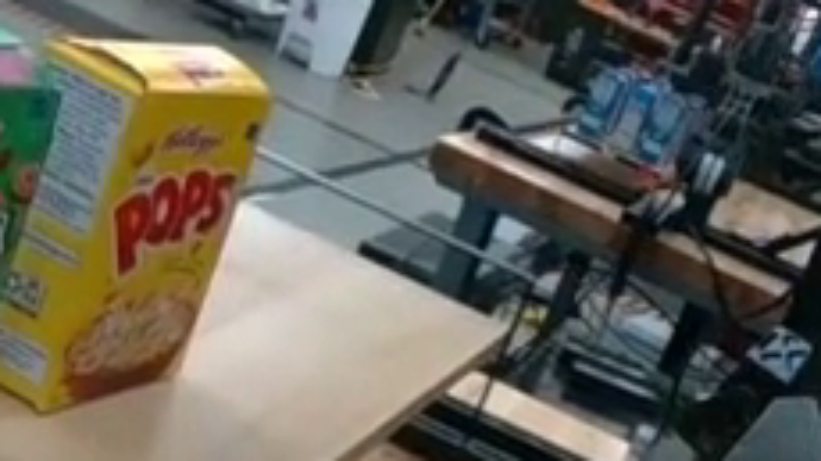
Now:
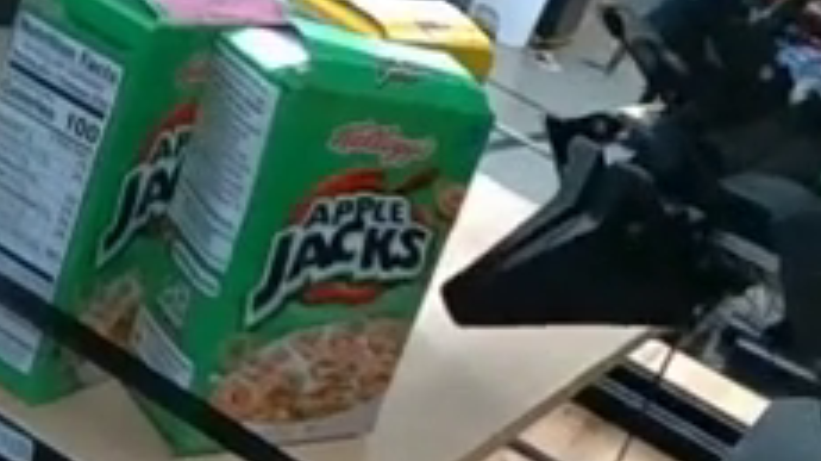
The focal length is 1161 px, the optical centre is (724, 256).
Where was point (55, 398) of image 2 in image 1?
out of view
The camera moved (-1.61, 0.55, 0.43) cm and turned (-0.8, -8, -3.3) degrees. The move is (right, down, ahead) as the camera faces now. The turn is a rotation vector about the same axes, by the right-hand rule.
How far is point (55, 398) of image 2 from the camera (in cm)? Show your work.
Match in image 1: out of view, so can't triangulate
Depth ≈ 33.7 cm
